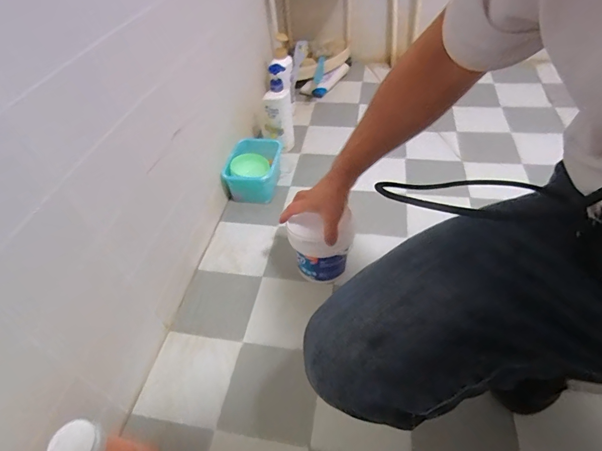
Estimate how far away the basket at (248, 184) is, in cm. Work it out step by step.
Endpoints: (251, 138), (251, 203)
Actual size ≈ 17.4 cm
Size in pixels = 203 − 138 = 65 px
Focal length ≈ 370 px
Depth = focal length × actual size / size in pixels = 370 × 17.4 / 65 = 99.0 cm
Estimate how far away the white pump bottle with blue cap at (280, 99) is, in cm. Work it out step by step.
Endpoints: (281, 47), (285, 151)
Actual size ≈ 29.0 cm
Size in pixels = √((285 − 281)² + (151 − 47)²) = 104 px
Depth = focal length × actual size / size in pixels = 370 × 29.0 / 104 = 103.2 cm
